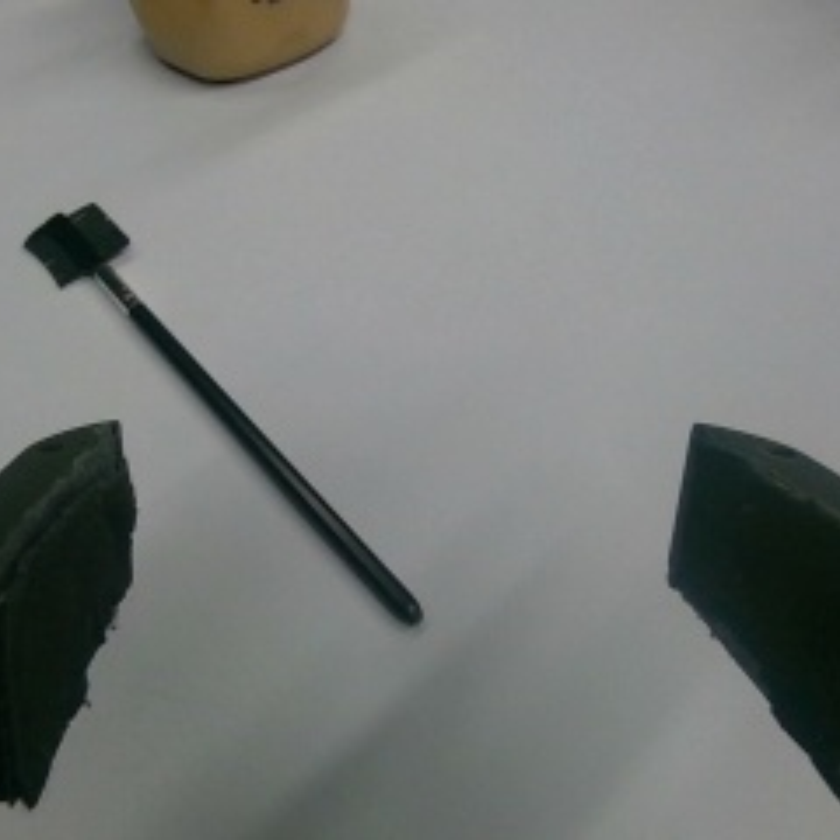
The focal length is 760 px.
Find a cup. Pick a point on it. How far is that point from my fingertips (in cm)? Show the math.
Where the fingertips would meet: at (400, 470), depth ~ 11.4 cm
Cup: at (239, 40), depth ~ 27.1 cm
Forward = object depth - fingertip depth = 27.1 - 11.4 = 15.7 cm
Right of the fingertips ~ -4.4 cm
Down from the fingertips ~ -14.4 cm
Distance = sqrt(forward**2 + right**2 + down**2) = sqrt(15.7**2 + (-4.4)**2 + (-14.4)**2) = 21.8 cm
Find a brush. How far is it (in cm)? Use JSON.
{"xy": [232, 421], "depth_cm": 19.5}
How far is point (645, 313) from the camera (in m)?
0.228
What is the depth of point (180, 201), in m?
0.247
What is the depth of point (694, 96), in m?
0.296
